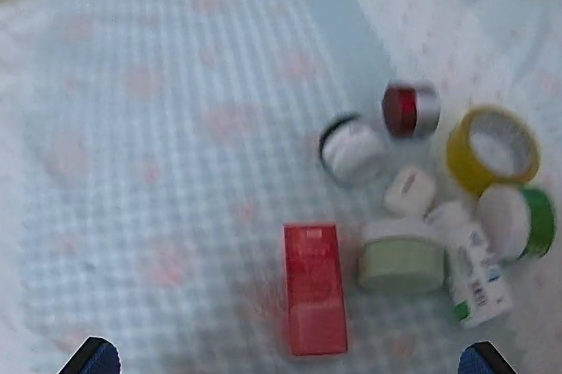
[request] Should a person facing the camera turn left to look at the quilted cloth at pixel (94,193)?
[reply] no
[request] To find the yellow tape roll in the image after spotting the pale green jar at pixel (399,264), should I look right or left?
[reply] right
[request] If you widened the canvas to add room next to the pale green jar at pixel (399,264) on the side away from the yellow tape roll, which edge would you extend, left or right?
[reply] left
